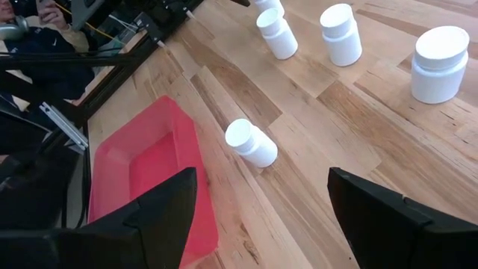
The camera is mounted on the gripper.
Camera depth of the red basket located at (150, 149) relative to the white bottle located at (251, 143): farther.
In this photo, the way the red basket located at (150, 149) must go, left or right, to reach the white bottle is right.
